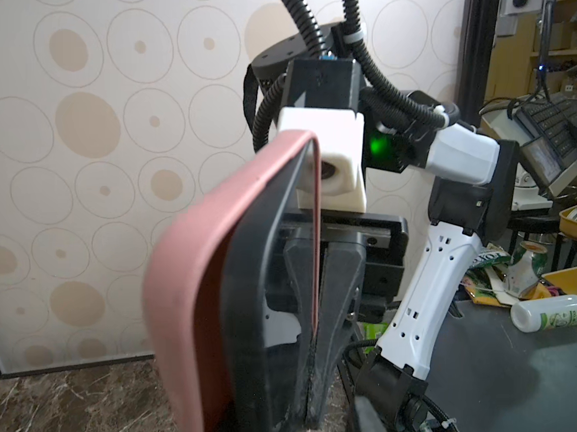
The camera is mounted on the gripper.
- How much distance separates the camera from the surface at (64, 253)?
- 68.6 cm
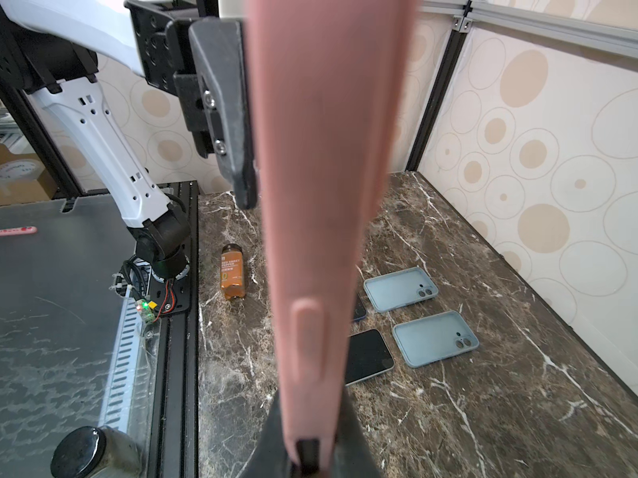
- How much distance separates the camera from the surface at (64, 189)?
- 64.9 cm
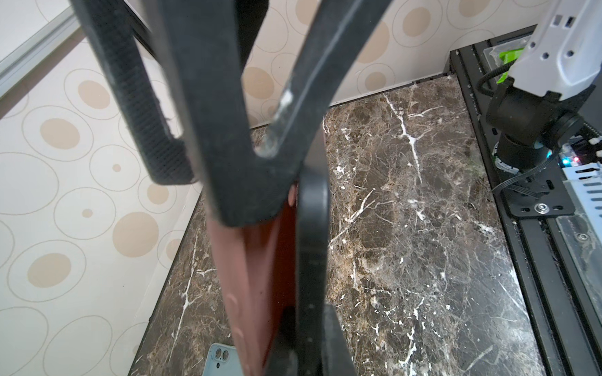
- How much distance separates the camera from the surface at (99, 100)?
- 54.5 cm
